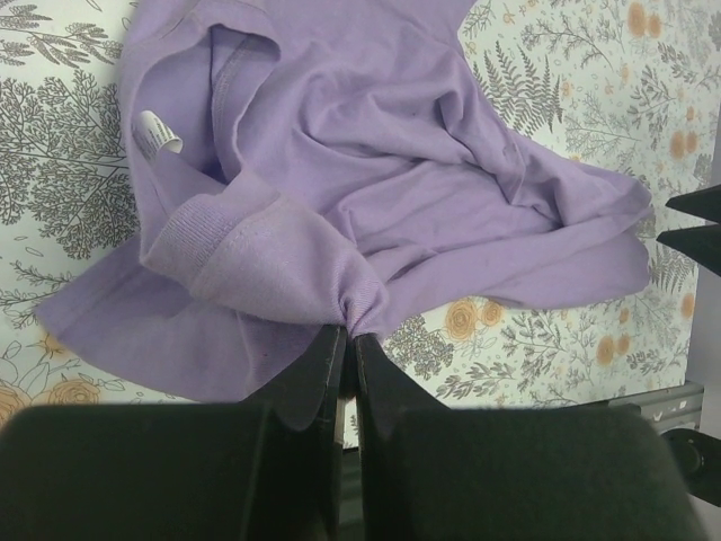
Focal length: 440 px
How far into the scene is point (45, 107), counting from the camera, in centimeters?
24 cm
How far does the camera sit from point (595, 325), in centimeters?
54 cm
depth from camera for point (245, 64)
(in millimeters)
284 mm
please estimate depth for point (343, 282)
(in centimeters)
15 cm
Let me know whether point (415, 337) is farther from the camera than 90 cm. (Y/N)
N
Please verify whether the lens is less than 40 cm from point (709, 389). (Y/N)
N
